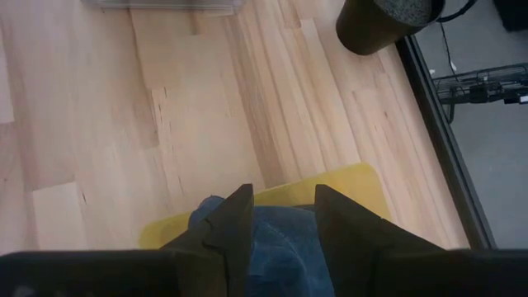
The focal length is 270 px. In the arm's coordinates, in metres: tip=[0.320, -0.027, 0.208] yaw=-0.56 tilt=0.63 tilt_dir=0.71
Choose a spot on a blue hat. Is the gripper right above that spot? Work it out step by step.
Blue hat: pixel (276, 239)
Spot straight below the gripper: (232, 208)
Error right in the image ~ 0.032 m
Error up in the image ~ -0.030 m
Image right, in the arm's axes = (cos(yaw), sin(yaw)) = (cos(-0.56), sin(-0.56)) = (0.847, -0.531)
Image up, in the arm's axes = (-sin(yaw), cos(yaw)) = (0.531, 0.847)
Move = error right * image right + error up * image up = 0.032 * (0.847, -0.531) + (-0.030) * (0.531, 0.847) = (0.011, -0.042) m
Target = tip + move = (0.320, -0.027) + (0.011, -0.042) = (0.331, -0.069) m
Length of the move = sqrt(0.011**2 + (-0.042)**2) = 0.043 m
Lined up (within 0.02 m)? 0.043 >= 0.02, so no
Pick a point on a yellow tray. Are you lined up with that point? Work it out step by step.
Yellow tray: pixel (346, 186)
Spot straight below the gripper: (232, 208)
Error right in the image ~ 0.156 m
Error up in the image ~ 0.029 m
Image right, in the arm's axes = (cos(yaw), sin(yaw)) = (cos(-0.56), sin(-0.56)) = (0.847, -0.531)
Image up, in the arm's axes = (-sin(yaw), cos(yaw)) = (0.531, 0.847)
Move = error right * image right + error up * image up = 0.156 * (0.847, -0.531) + 0.029 * (0.531, 0.847) = (0.148, -0.058) m
Target = tip + move = (0.320, -0.027) + (0.148, -0.058) = (0.468, -0.085) m
Length of the move = sqrt(0.148**2 + (-0.058)**2) = 0.159 m
Lined up (within 0.02 m)? 0.159 >= 0.02, so no
